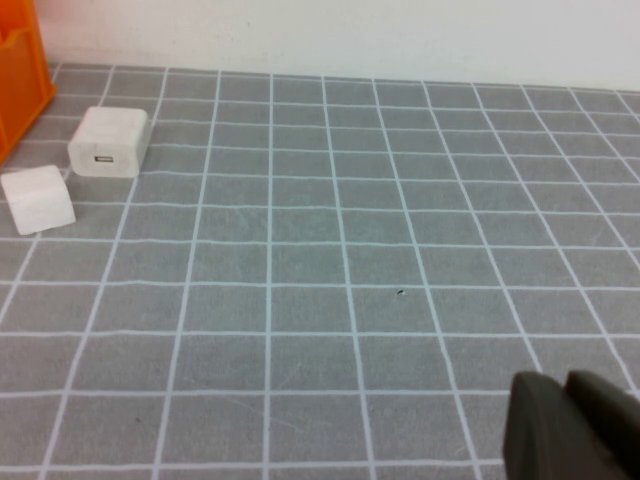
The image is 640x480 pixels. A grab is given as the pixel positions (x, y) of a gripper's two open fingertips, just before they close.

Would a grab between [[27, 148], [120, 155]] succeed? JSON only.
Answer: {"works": false, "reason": "finger_hits_object"}

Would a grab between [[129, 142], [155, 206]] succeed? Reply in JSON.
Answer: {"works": false, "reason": "finger_hits_object"}

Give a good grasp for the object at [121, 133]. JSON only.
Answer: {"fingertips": [[52, 152], [172, 157]]}

